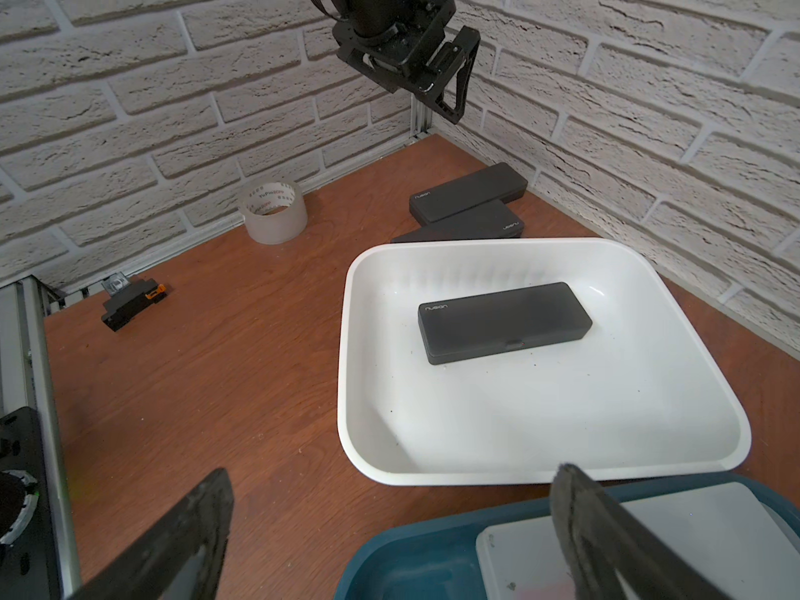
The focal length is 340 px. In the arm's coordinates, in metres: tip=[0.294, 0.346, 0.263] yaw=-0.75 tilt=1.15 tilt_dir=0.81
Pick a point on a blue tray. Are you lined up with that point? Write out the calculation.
Blue tray: pixel (417, 561)
Spot straight below the gripper: (393, 547)
Offset right in the image ≈ 0.022 m
Offset up in the image ≈ -0.004 m
Image right, in the arm's axes = (cos(yaw), sin(yaw)) = (cos(-0.75), sin(-0.75)) = (0.732, -0.682)
Image up, in the arm's axes = (-sin(yaw), cos(yaw)) = (0.682, 0.732)
Move = offset right × image right + offset up × image up = 0.022 × (0.732, -0.682) + (-0.004) × (0.682, 0.732) = (0.013, -0.018) m
Goal = tip + move = (0.294, 0.346) + (0.013, -0.018) = (0.307, 0.328) m
Distance to move = √(0.013² + (-0.018)²) = 0.022 m
Lined up (within 0.02 m)? 0.022 ≥ 0.02, so no
